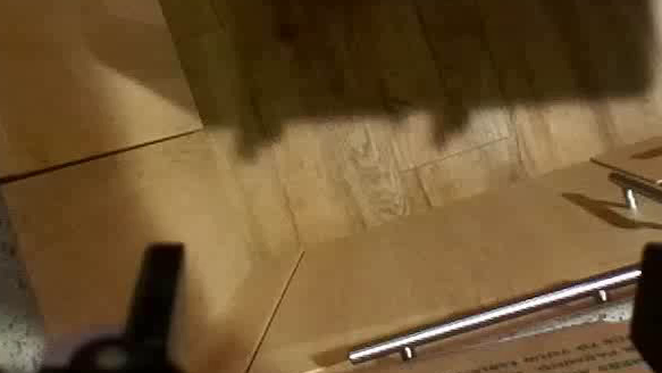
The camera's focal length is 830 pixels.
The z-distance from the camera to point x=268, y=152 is 1.34 m.
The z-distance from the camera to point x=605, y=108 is 1.30 m.
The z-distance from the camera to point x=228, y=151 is 1.35 m.
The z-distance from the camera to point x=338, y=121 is 1.33 m.
